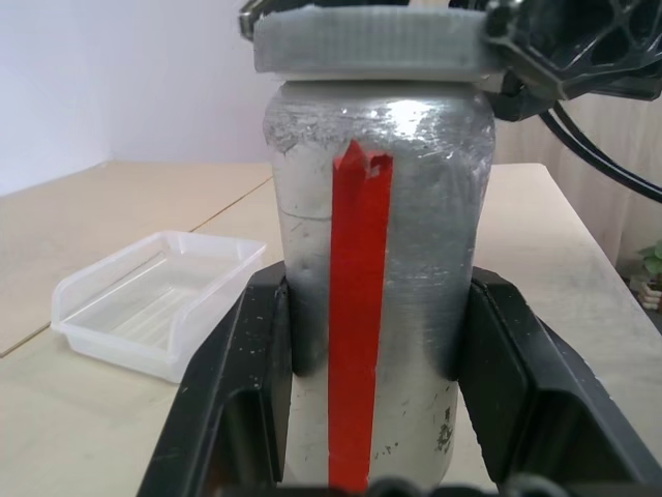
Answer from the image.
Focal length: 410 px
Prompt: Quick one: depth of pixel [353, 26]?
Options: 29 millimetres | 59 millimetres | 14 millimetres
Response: 59 millimetres

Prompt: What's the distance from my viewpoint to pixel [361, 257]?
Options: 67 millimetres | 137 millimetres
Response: 67 millimetres

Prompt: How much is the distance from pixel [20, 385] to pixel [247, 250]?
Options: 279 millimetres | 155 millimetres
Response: 155 millimetres

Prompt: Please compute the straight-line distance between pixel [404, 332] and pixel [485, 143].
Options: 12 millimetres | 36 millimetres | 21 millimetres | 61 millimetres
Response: 36 millimetres

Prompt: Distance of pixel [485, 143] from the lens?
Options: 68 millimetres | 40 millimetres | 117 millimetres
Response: 68 millimetres

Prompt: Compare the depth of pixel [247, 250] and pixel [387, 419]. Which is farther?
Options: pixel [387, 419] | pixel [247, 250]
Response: pixel [247, 250]

